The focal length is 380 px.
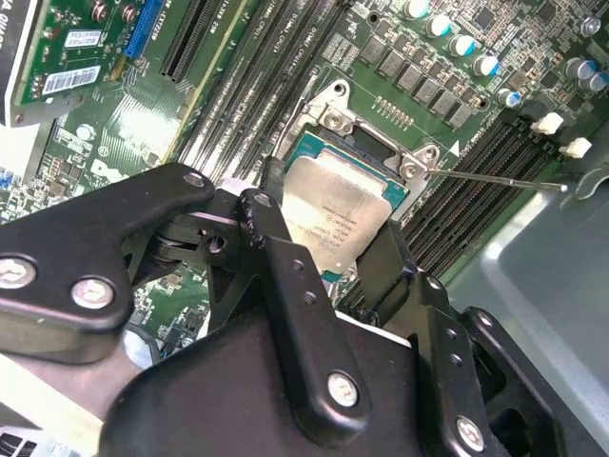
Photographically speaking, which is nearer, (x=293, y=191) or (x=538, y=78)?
(x=293, y=191)

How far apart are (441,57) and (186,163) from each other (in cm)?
13.1

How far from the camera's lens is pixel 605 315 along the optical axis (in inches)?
5.79

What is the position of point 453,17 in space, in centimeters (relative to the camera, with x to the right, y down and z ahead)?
(6.6, -9.2, 16.4)

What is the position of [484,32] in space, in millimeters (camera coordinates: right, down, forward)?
(81, -87, 167)

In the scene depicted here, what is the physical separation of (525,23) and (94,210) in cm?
18.9

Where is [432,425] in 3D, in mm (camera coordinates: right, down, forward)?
(23, 36, 67)

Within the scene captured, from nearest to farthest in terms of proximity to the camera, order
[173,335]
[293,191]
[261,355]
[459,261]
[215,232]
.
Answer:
[261,355] < [215,232] < [293,191] < [459,261] < [173,335]

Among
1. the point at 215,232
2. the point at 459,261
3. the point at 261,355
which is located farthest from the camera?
the point at 459,261

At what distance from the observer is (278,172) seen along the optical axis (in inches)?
5.26

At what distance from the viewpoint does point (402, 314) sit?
0.110 metres

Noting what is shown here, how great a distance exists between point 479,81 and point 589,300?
108mm

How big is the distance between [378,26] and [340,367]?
6.05 inches

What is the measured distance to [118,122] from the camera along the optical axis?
7.18 inches

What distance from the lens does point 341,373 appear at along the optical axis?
0.210 feet

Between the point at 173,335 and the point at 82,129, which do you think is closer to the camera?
the point at 82,129

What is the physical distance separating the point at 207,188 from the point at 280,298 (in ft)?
0.145

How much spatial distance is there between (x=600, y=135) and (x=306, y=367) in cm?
20.5

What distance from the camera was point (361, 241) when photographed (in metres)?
0.148

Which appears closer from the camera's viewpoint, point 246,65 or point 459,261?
point 246,65

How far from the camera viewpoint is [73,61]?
124 mm

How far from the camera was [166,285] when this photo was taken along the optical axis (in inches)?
8.92

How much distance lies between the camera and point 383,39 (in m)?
0.168
